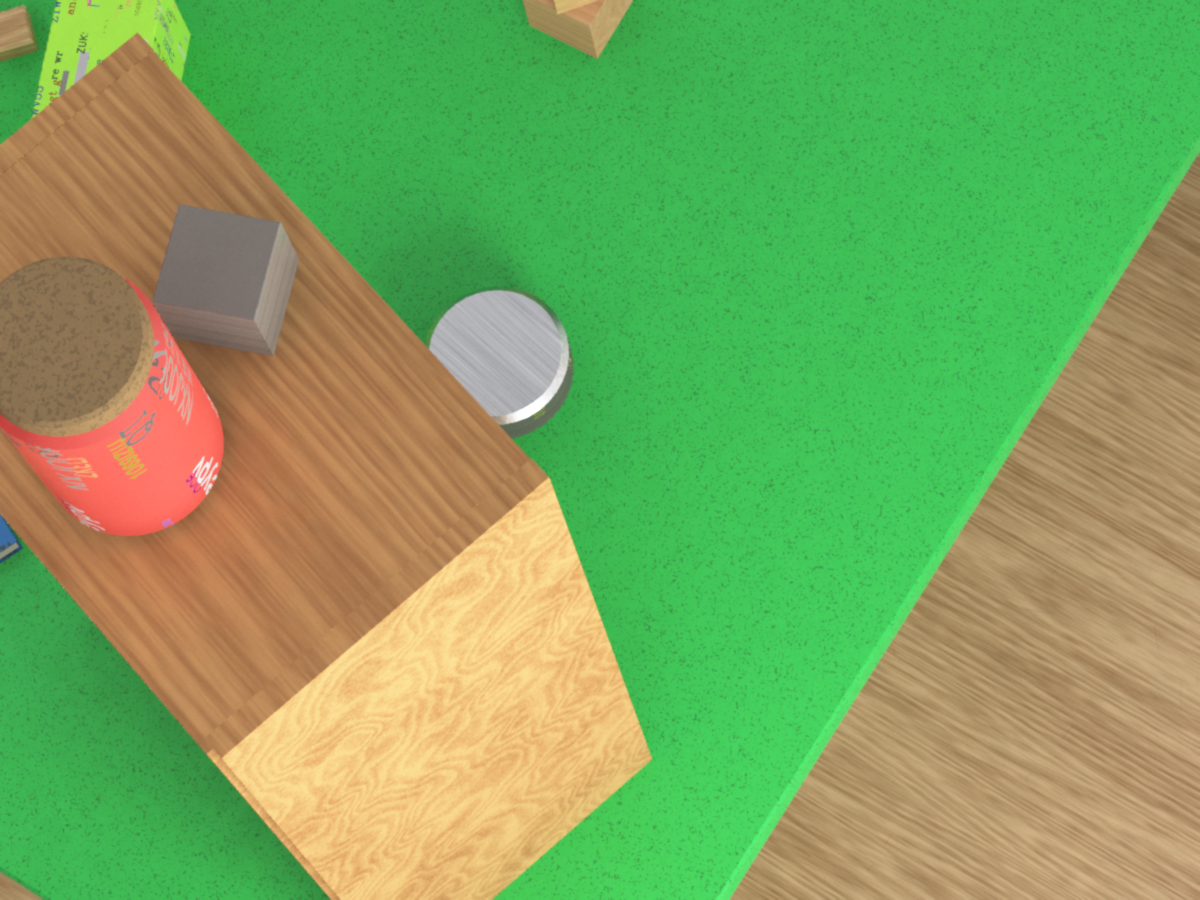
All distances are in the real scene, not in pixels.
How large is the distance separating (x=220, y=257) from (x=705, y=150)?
66.0cm

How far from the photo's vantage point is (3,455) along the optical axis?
162.2 cm

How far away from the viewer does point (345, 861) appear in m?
1.816

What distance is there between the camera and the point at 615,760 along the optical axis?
2037mm

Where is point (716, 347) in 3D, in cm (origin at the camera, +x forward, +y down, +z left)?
(216.4, -6.0, -6.8)

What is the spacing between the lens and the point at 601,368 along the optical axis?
2.167m

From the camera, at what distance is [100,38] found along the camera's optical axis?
2182 mm

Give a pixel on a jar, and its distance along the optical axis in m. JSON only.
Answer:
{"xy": [103, 398], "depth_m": 1.468}

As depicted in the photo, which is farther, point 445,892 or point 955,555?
point 955,555

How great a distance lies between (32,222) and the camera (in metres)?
1.655

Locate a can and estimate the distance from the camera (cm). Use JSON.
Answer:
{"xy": [506, 355], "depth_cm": 213.8}

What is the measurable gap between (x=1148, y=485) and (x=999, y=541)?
13.1 centimetres

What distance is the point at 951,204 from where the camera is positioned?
217.8 cm

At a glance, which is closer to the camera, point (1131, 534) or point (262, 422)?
point (262, 422)

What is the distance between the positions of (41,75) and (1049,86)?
59.3 centimetres

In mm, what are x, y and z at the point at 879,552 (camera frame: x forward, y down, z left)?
(2117, 58, -159)

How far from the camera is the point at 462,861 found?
6.464ft

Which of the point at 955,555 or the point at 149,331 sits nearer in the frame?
the point at 149,331

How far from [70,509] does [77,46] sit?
25.89 inches
